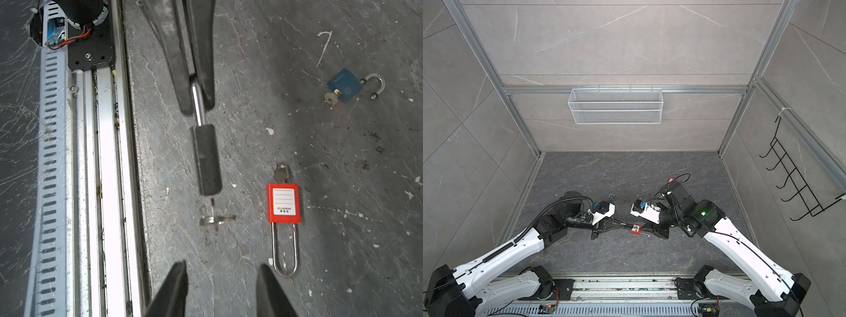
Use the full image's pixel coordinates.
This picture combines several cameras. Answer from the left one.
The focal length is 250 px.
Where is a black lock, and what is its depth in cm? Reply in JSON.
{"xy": [207, 160], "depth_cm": 10.5}
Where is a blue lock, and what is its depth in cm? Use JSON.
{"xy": [344, 89], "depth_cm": 36.5}
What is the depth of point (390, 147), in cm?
35.2
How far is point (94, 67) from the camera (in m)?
0.396
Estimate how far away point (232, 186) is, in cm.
34.0
